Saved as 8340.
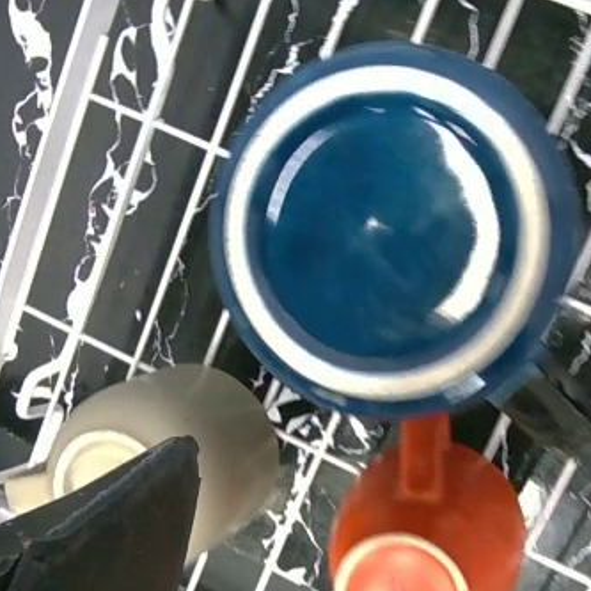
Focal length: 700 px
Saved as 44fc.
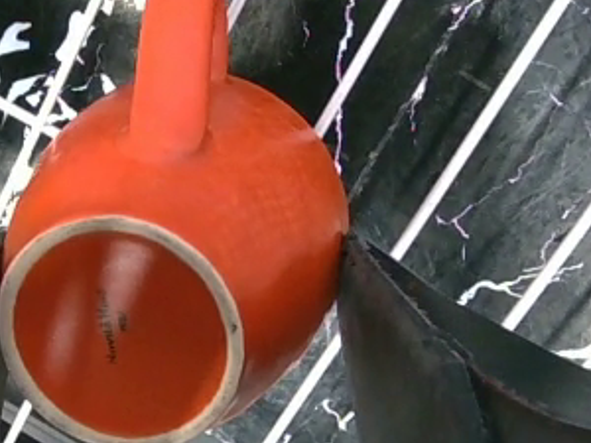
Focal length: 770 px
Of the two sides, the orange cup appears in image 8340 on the right.
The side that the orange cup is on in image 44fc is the left.
